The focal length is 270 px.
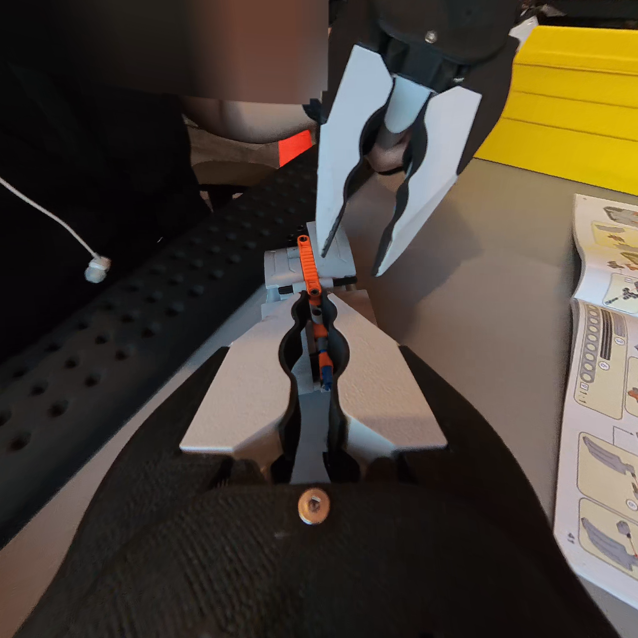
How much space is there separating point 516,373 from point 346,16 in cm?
23.0

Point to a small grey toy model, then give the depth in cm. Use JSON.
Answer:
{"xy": [283, 268], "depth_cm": 16.6}

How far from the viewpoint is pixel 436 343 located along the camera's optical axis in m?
0.202

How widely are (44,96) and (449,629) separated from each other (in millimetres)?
296

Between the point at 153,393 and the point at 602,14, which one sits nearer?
the point at 153,393

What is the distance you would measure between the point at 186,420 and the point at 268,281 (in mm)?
105

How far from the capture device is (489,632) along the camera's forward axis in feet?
0.123

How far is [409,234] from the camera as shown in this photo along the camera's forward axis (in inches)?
5.64

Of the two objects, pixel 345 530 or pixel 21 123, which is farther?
pixel 21 123

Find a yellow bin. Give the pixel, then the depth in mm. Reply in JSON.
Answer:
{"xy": [571, 94], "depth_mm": 278}

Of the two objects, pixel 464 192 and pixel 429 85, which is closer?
pixel 429 85

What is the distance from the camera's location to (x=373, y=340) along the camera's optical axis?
0.099 metres

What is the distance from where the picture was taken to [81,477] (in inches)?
6.19

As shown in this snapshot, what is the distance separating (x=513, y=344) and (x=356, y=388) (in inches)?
7.03

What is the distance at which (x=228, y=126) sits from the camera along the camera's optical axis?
327 millimetres

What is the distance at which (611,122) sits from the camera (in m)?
0.276

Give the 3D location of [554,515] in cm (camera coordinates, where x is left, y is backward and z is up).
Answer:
(-12.1, -13.9, -10.1)

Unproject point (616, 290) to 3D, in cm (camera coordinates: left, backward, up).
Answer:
(-23.3, -21.1, 2.3)

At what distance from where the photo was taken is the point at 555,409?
171 mm
